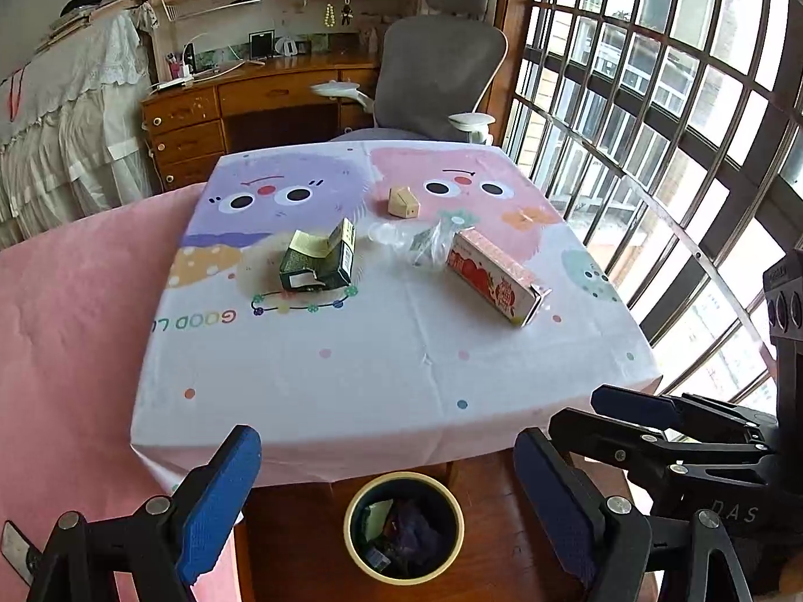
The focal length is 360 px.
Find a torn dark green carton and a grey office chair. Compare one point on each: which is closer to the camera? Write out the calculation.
Torn dark green carton: at (320, 260), depth ≈ 45.5 cm
Grey office chair: at (435, 76), depth ≈ 103.8 cm
Depths: 45.5 < 103.8
Answer: torn dark green carton
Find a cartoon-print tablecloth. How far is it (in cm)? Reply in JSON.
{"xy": [372, 358], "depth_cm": 39.4}
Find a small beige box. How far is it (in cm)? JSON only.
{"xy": [403, 202], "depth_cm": 54.6}
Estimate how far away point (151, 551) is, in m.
0.06
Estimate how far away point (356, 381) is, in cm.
37.6
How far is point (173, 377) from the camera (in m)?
0.37
